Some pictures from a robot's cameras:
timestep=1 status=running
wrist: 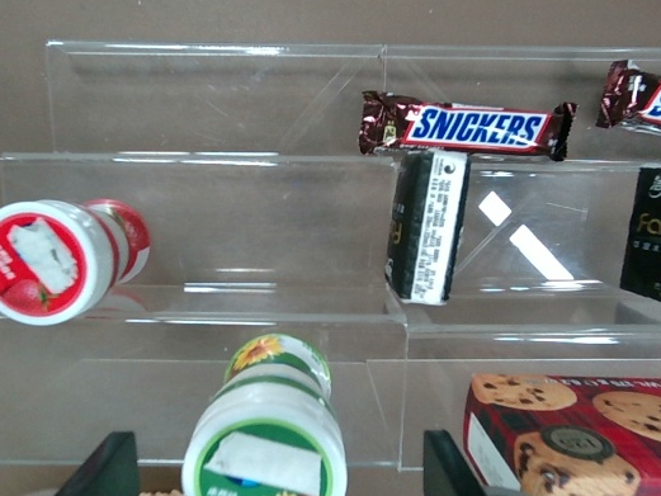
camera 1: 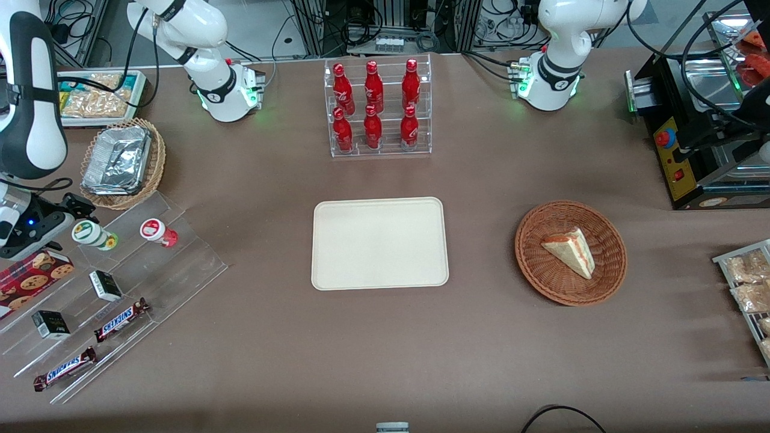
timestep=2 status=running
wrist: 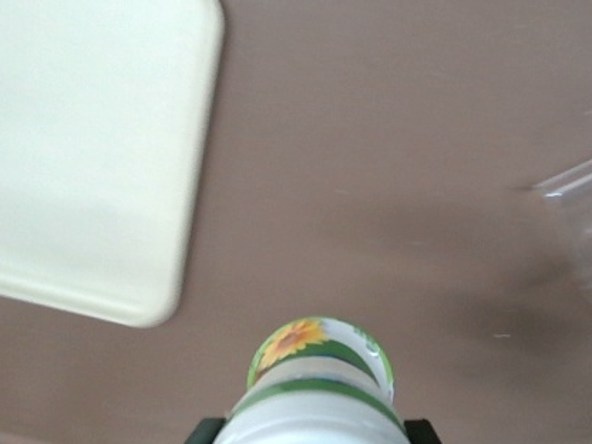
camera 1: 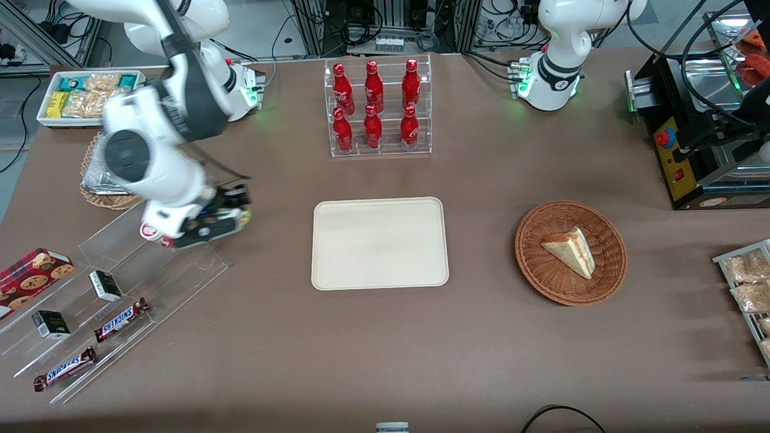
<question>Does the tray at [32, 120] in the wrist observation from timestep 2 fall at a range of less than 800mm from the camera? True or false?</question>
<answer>true</answer>
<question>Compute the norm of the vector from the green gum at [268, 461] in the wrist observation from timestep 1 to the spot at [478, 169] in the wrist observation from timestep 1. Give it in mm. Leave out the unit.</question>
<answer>275</answer>
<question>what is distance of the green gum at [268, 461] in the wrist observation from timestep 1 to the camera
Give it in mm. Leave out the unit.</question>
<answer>154</answer>
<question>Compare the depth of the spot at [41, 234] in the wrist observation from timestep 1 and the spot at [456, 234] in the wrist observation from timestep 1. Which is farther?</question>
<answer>spot at [456, 234] in the wrist observation from timestep 1</answer>
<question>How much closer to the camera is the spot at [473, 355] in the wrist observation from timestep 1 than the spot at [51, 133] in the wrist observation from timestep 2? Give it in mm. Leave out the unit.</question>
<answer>174</answer>
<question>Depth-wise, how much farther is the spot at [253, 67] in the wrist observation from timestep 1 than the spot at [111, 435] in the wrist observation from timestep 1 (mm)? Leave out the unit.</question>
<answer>236</answer>
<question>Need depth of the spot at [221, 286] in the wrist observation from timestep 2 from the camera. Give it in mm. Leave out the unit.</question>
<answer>444</answer>
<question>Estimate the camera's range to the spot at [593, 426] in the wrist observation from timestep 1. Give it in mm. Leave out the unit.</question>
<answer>191</answer>
